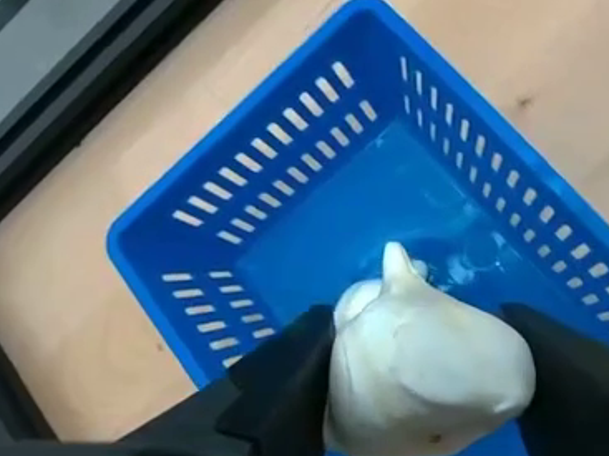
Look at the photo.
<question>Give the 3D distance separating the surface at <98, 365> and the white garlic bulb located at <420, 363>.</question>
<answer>Best guess: 19.2 centimeters.</answer>
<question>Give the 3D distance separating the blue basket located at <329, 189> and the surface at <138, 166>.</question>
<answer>Best guess: 8.9 centimeters.</answer>
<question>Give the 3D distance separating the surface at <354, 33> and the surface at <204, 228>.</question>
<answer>Best guess: 8.3 centimeters.</answer>
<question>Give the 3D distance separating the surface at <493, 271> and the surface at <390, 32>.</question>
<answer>Best guess: 8.9 centimeters.</answer>
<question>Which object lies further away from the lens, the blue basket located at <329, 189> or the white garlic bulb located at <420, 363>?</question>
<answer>My answer is the blue basket.</answer>
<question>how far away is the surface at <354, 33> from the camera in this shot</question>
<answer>Approximately 16.2 centimeters.</answer>
